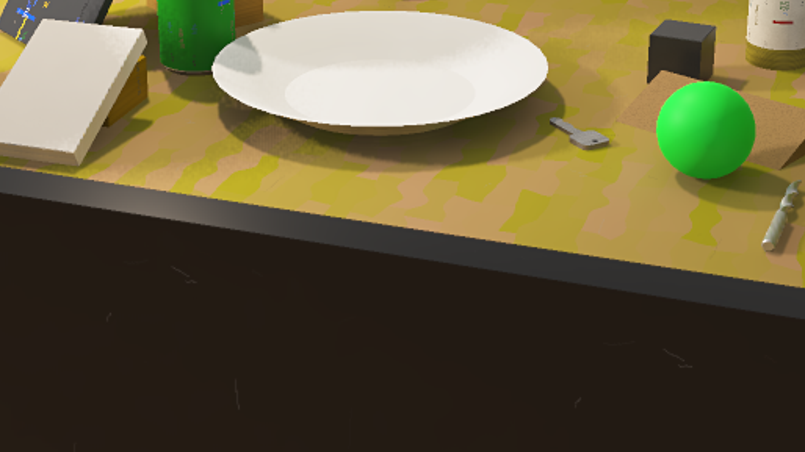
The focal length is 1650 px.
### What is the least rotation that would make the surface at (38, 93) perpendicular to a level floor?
65°

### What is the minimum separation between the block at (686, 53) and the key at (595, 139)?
3.7 inches

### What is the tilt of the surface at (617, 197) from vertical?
90°

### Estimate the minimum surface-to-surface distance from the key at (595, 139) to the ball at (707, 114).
1.7 inches

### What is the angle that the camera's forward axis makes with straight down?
64°

